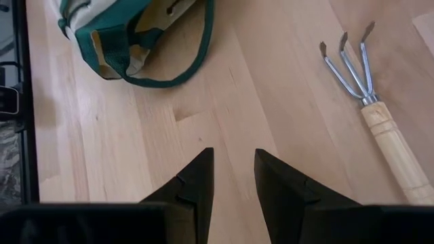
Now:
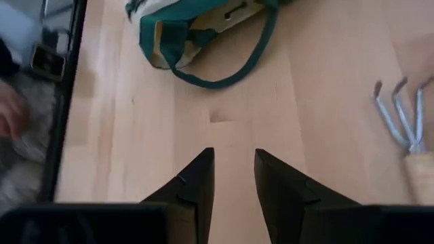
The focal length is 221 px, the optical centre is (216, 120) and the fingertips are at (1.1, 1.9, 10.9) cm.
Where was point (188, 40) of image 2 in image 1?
[134, 44]
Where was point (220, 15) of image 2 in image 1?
[163, 12]
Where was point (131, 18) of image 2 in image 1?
[67, 34]
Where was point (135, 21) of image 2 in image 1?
[71, 36]
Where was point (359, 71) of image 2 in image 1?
[303, 37]
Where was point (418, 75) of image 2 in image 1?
[356, 28]
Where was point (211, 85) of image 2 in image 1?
[169, 83]
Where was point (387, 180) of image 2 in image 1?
[350, 136]
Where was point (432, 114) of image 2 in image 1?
[377, 63]
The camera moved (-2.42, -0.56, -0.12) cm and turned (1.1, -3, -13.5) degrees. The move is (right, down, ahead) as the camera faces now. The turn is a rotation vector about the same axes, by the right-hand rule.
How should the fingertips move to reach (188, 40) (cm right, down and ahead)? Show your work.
Same point in image 1: (134, 44)
Lens distortion: small
With the camera's turn undone = (134, 44) rotated by (-1.1, 3, 13.5) degrees = (166, 35)
Parallax in x = 166 - 188 = -22 px
Pixels from centre = 166 - 216 = -50 px
Depth = (focal length * move right - pixels from centre * move ahead) / parallax = (221 * (-2.42) - (-50) * (-0.12)) / (-22) = (-534.82 - 6) / (-22) = -540.82 / (-22) = 24.6 cm
Right of the camera = (x - centre x) * depth / focal length = (188 - 216) * 24.6 / 221 = -3.1 cm
Down from the camera = (y - centre y) * depth / focal length = (40 - 120) * 24.6 / 221 = -8.9 cm
Offset = (right, down, depth) - fingertips = (-3.1, -8.9, 24.6) - (1.1, 1.9, 10.9) = (-4.2, -10.8, 13.7) cm
Between the fingers? no
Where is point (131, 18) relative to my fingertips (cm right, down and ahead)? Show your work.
Same point in image 1: (67, 34)
Lens distortion: small
With the camera's turn undone = (67, 34) rotated by (-1.1, 3, 13.5) degrees = (107, 12)
Parallax in x = 107 - 131 = -24 px
Pixels from centre = 107 - 216 = -109 px
Depth = (focal length * move right - pixels from centre * move ahead) / parallax = (221 * (-2.42) - (-109) * (-0.12)) / (-24) = (-534.82 - 13.08) / (-24) = -547.9 / (-24) = 22.8 cm
Right of the camera ~ -8.9 cm
Down from the camera ~ -10.7 cm
Offset = (right, down, depth) - fingertips = (-8.9, -10.7, 22.8) - (1.1, 1.9, 10.9) = (-10.0, -12.6, 11.9) cm
Between the fingers? no
